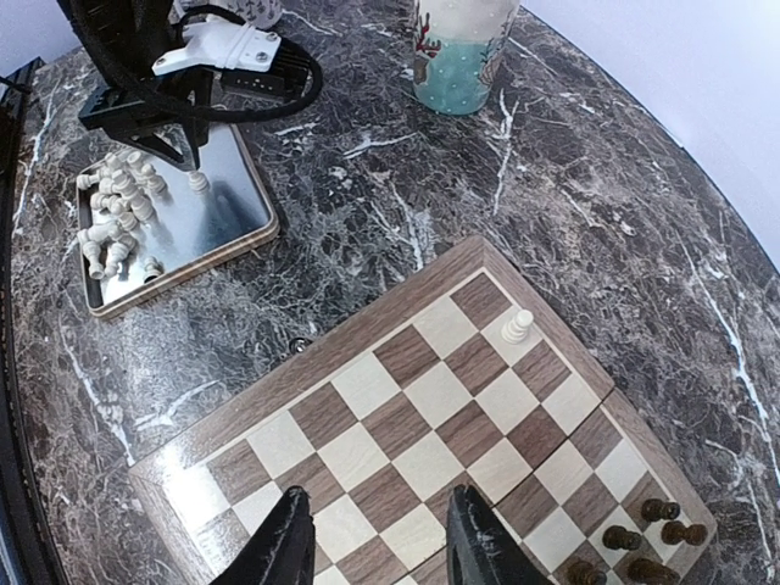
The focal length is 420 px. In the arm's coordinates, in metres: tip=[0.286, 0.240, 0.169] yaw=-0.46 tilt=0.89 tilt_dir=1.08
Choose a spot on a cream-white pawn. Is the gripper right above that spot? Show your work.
Cream-white pawn: pixel (516, 329)
Where the gripper would land: (372, 491)
Gap right in the image: about 0.085 m
Gap up in the image: about 0.090 m
Image right, in the arm's axes = (cos(yaw), sin(yaw)) = (cos(-0.46), sin(-0.46)) = (0.896, -0.444)
Image up, in the arm's axes = (-sin(yaw), cos(yaw)) = (0.444, 0.896)
Move = gap right * image right + gap up * image up = 0.085 * (0.896, -0.444) + 0.090 * (0.444, 0.896) = (0.116, 0.043) m
Goal = tip + move = (0.286, 0.240) + (0.116, 0.043) = (0.402, 0.283) m
Distance to move = sqrt(0.116^2 + 0.043^2) = 0.124 m
Lined up (within 0.02 m)? 0.124 >= 0.02, so no
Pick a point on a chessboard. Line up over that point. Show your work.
Chessboard: pixel (412, 402)
Where the gripper would land: (372, 491)
Gap right in the image: about 0.023 m
Gap up in the image: about 0.051 m
Image right, in the arm's axes = (cos(yaw), sin(yaw)) = (cos(-0.46), sin(-0.46)) = (0.896, -0.444)
Image up, in the arm's axes = (-sin(yaw), cos(yaw)) = (0.444, 0.896)
Move = gap right * image right + gap up * image up = 0.023 * (0.896, -0.444) + 0.051 * (0.444, 0.896) = (0.043, 0.035) m
Goal = tip + move = (0.286, 0.240) + (0.043, 0.035) = (0.329, 0.275) m
Distance to move = sqrt(0.043^2 + 0.035^2) = 0.055 m
Already lined up (within 0.02 m)? 0.055 >= 0.02, so no
